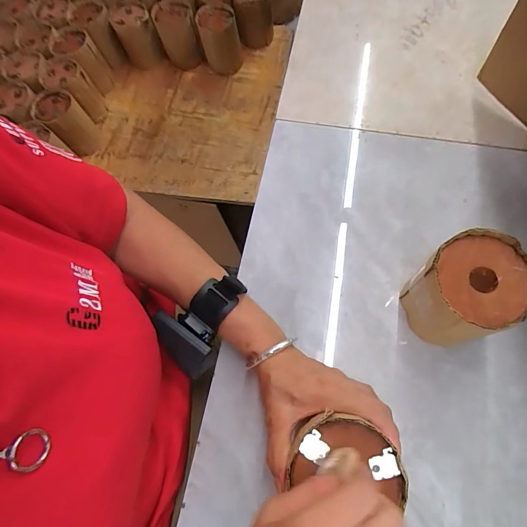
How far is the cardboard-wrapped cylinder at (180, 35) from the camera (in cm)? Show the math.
Opposite edges: (168, 1), (185, 70)
Real size ≈ 16.4 cm
Size in pixels = √((185 - 168)² + (70 - 1)²) = 71 px
Focal length ≈ 340 px
Depth = focal length · real size / size in pixels = 340 · 16.4 / 71 = 78.5 cm
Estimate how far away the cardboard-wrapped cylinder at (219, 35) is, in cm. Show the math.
Opposite edges: (211, 3), (229, 75)
Real size ≈ 16.8 cm
Size in pixels = √((229 - 211)² + (75 - 3)²) = 74 px
Depth = focal length · real size / size in pixels = 340 · 16.8 / 74 = 77.2 cm
